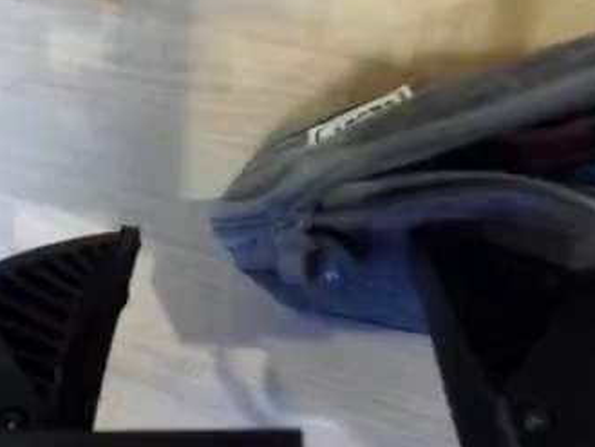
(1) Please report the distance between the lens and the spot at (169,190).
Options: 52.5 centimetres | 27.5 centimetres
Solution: 27.5 centimetres
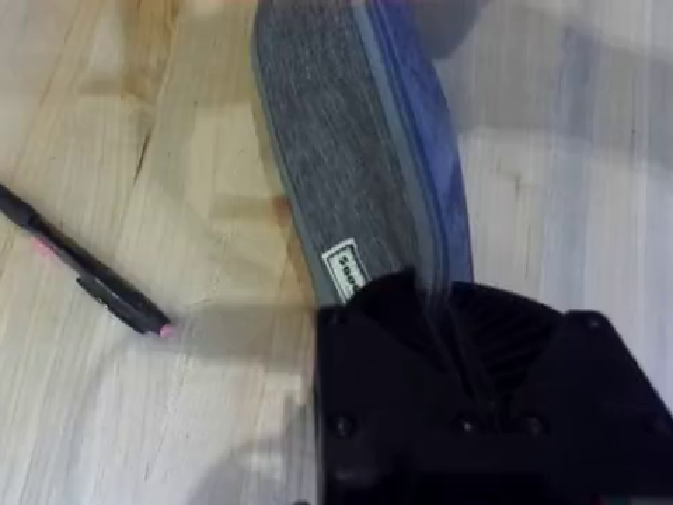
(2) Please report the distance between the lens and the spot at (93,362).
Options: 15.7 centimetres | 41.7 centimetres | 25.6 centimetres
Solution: 25.6 centimetres
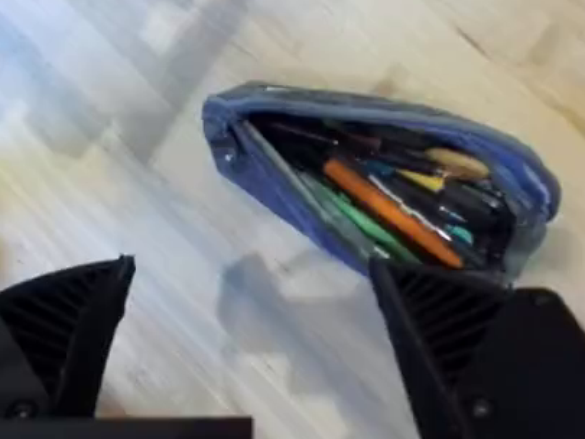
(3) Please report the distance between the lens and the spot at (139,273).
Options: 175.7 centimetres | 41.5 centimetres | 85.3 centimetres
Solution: 41.5 centimetres
